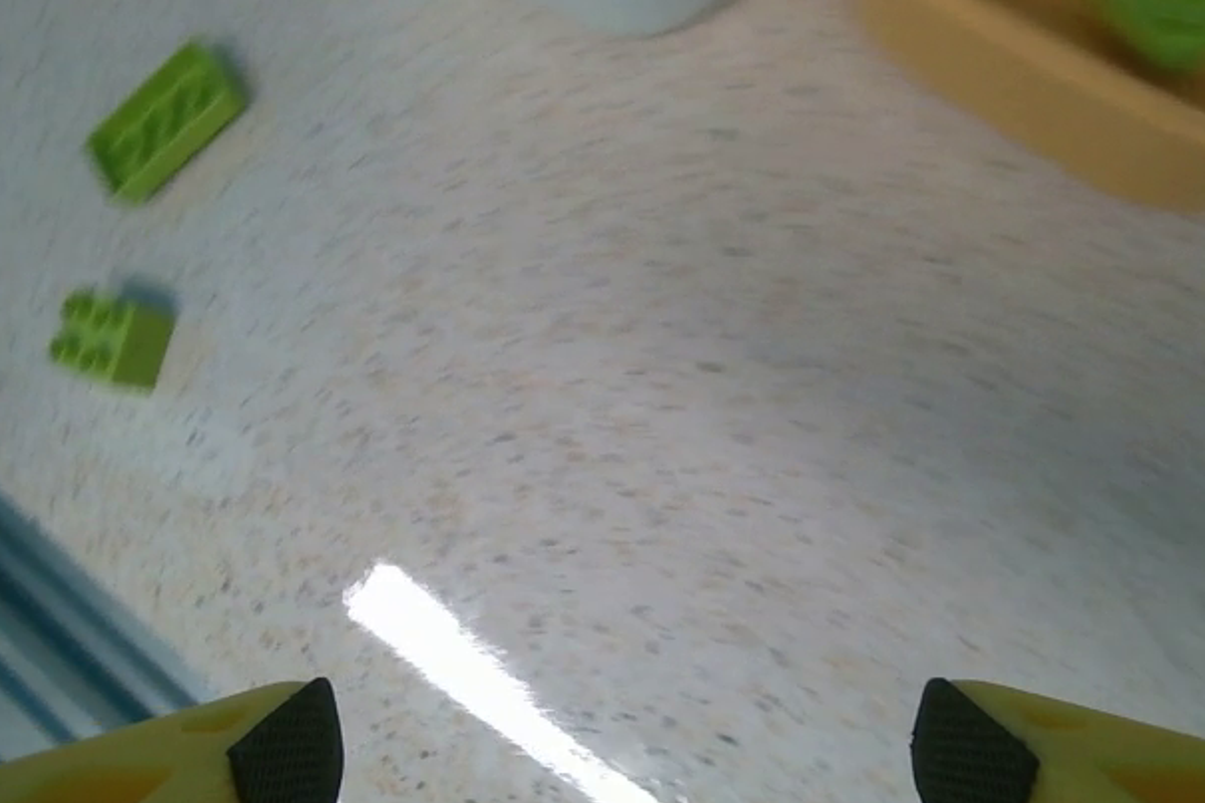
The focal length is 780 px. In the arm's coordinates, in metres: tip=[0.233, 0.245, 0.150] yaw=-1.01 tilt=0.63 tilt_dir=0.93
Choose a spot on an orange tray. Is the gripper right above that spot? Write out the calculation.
Orange tray: at (1012, 82)
Spot straight below the gripper: (747, 606)
Gap right in the image ≈ 0.071 m
Gap up in the image ≈ 0.129 m
Image right, in the arm's axes = (cos(yaw), sin(yaw)) = (cos(-1.01), sin(-1.01)) = (0.532, -0.847)
Image up, in the arm's axes = (-sin(yaw), cos(yaw)) = (0.847, 0.532)
Move = gap right * image right + gap up * image up = 0.071 * (0.532, -0.847) + 0.129 * (0.847, 0.532) = (0.147, 0.008) m
Target = tip + move = (0.233, 0.245) + (0.147, 0.008) = (0.380, 0.253) m
Length of the move = sqrt(0.147^2 + 0.008^2) = 0.147 m
Lined up (within 0.02 m)? 0.147 >= 0.02, so no
